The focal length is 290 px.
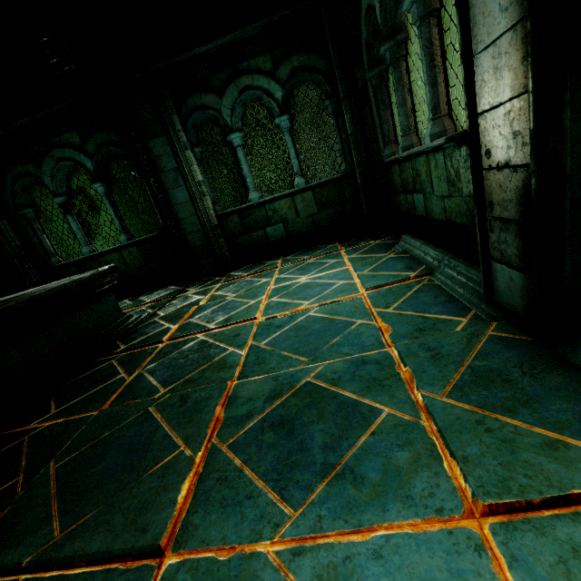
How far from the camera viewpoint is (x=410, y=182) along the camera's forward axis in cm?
404

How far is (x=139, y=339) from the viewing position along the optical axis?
11.8 feet

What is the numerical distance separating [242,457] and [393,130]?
16.5 ft

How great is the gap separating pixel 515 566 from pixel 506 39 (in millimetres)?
1988

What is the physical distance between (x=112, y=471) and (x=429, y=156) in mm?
3902

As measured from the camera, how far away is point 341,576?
914 millimetres

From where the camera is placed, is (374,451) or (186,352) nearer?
(374,451)

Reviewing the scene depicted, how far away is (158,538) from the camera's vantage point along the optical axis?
117 cm

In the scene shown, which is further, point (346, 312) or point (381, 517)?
point (346, 312)

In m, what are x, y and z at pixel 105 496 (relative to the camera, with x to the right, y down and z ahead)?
(-0.92, 1.03, 1.45)

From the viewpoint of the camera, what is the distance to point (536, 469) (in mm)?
1001

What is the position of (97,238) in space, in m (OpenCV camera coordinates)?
(-32.27, -8.73, 48.59)

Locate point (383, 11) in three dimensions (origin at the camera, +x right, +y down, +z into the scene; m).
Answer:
(1.07, -3.22, 3.35)

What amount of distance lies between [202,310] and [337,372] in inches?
102

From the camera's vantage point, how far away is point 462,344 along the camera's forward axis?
173 cm

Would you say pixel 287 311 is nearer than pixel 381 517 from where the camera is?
No

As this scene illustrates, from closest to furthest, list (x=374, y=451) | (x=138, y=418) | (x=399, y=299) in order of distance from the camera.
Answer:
(x=374, y=451) → (x=138, y=418) → (x=399, y=299)

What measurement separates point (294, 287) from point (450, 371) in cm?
248

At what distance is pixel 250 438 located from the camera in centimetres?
157

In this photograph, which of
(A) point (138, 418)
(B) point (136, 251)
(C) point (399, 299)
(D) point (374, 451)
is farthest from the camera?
(B) point (136, 251)

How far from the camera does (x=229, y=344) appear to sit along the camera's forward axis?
9.11ft

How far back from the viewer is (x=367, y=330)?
230 cm

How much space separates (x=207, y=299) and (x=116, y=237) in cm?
5816
